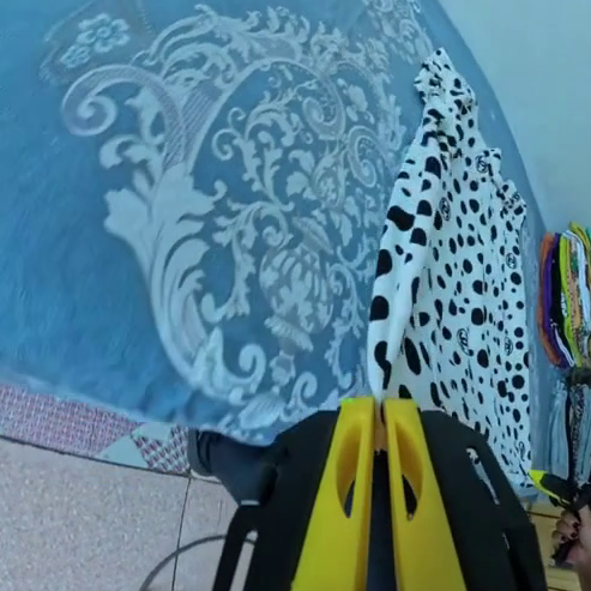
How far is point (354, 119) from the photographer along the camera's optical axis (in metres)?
0.53

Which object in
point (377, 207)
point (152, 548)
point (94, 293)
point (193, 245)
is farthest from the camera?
point (152, 548)

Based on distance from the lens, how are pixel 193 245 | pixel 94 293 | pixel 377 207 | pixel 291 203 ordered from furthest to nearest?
pixel 377 207, pixel 291 203, pixel 193 245, pixel 94 293

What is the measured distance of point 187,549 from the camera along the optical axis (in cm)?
94.4

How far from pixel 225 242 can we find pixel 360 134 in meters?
0.33

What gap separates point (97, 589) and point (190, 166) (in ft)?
3.91

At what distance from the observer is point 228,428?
34.3cm

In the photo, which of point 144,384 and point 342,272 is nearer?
point 144,384

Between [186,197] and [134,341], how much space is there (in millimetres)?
139

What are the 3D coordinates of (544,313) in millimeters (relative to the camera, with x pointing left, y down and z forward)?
(-1104, 6, 1258)

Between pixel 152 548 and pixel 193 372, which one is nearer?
pixel 193 372

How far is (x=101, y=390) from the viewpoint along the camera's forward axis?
26.2cm

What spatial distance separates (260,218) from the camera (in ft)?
1.23

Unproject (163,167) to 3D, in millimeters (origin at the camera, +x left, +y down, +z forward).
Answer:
(124, -124, 309)

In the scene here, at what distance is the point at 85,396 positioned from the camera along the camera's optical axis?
256mm

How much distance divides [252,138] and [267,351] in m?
0.24

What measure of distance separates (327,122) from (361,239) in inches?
7.19

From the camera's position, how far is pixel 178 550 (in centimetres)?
92.1

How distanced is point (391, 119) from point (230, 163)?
1.322ft

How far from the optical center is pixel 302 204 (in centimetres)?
42.1

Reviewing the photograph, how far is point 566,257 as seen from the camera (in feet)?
4.24

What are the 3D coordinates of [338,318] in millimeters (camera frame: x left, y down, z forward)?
(-53, 28, 421)
